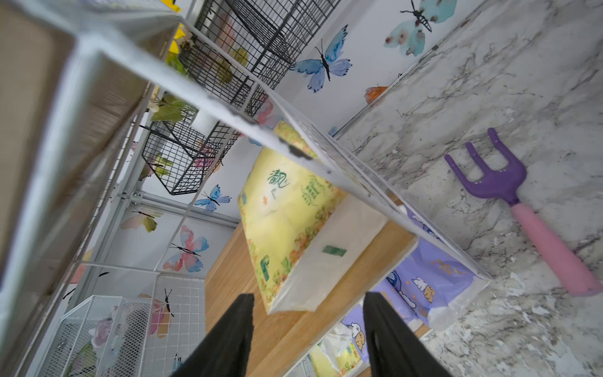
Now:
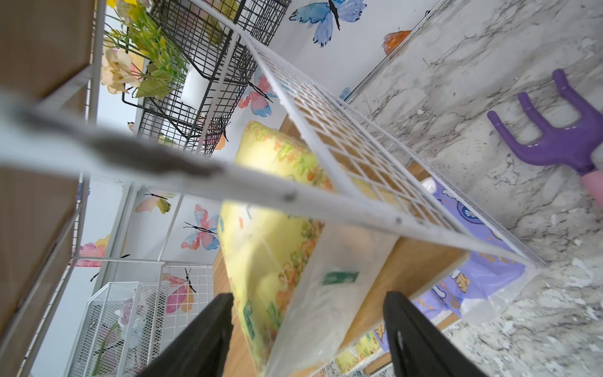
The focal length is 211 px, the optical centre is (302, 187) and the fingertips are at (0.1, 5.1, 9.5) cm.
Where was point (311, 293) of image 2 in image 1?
[314, 256]
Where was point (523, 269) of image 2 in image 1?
[472, 278]
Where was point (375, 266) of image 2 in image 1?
[358, 249]
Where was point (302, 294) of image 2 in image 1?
[309, 255]
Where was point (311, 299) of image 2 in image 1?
[313, 260]
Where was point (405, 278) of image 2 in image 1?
[378, 258]
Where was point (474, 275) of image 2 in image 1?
[437, 285]
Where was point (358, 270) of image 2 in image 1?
[346, 249]
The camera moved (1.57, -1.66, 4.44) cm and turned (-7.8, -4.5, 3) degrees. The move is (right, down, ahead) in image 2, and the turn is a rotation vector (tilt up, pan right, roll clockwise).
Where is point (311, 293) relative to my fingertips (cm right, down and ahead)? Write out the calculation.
Same point in image 1: (314, 256)
Lens distortion: small
Without the rotation = (314, 256) rotated by (7.8, 4.5, -3) degrees = (333, 225)
Disparity in y = 225 − 293 = -68 px
Pixels from centre = 225 − 187 = 38 px
Depth = (focal length × move down − pixels from centre × move ahead) ÷ disparity = (211 × (-1.66) − 38 × 4.44) ÷ (-68) = (-350.26 − 168.72) ÷ (-68) = -518.98 ÷ (-68) = 7.6 cm
Right of the camera ≈ 0.3 cm
Down from the camera ≈ 3.6 cm
From the fingertips = (right, down, depth) − fingertips = (0.3, 3.6, 7.6) − (0.1, 5.1, 9.5) = (0.2, -1.5, -1.9) cm
Between the fingers? no
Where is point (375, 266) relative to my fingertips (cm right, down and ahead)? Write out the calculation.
Same point in image 1: (358, 249)
Lens distortion: small
Without the rotation = (358, 249) rotated by (7.8, 4.5, -3) degrees = (377, 217)
Disparity in y = 217 − 266 = -49 px
Pixels from centre = 217 − 187 = 30 px
Depth = (focal length × move down − pixels from centre × move ahead) ÷ disparity = (211 × (-1.66) − 30 × 4.44) ÷ (-49) = (-350.26 − 133.2) ÷ (-49) = -483.46 ÷ (-49) = 9.9 cm
Right of the camera ≈ 3.4 cm
Down from the camera ≈ 3.5 cm
From the fingertips = (right, down, depth) − fingertips = (3.4, 3.5, 9.9) − (0.1, 5.1, 9.5) = (3.3, -1.6, 0.4) cm
Between the fingers? maybe
